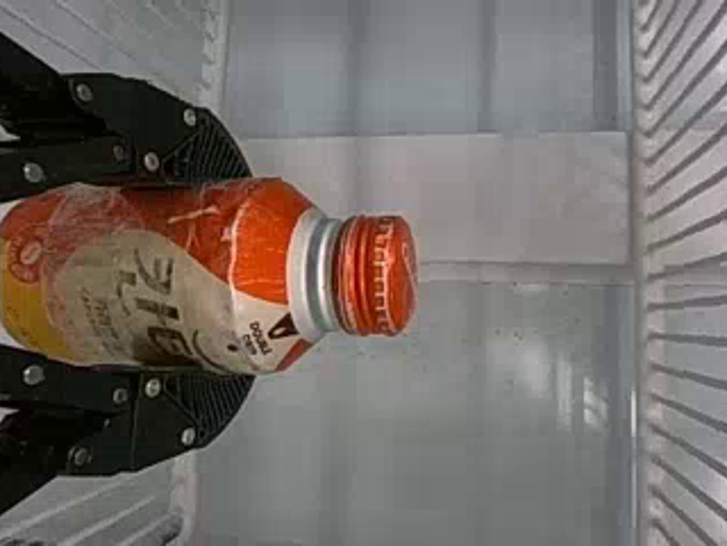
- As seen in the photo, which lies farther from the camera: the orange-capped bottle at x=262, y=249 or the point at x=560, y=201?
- It's the point at x=560, y=201.
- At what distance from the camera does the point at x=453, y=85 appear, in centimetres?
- Depth: 34.0 centimetres.
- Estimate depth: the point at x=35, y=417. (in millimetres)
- Maybe 117 millimetres.
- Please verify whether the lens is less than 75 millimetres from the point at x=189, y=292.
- no
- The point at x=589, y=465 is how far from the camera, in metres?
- 0.291 metres.
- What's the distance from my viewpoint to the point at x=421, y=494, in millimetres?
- Close to 312 millimetres.
